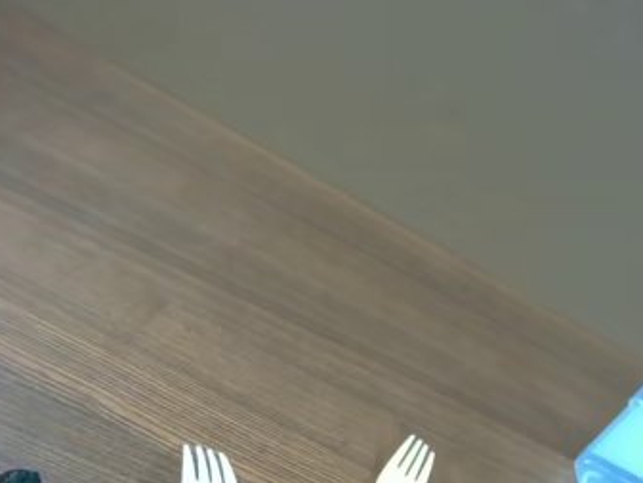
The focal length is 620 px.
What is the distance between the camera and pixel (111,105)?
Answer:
It's 54.8 centimeters away.
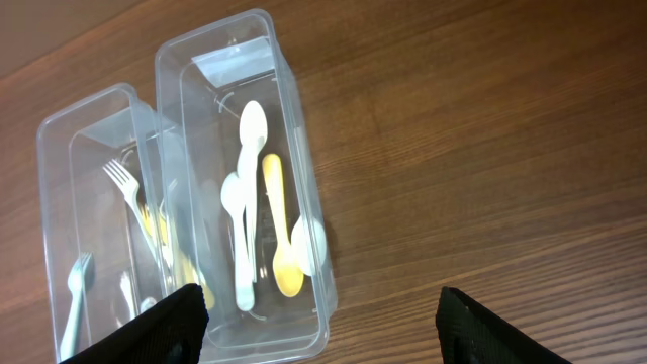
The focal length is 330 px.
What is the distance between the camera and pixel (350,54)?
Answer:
It's 40.0 centimeters away.
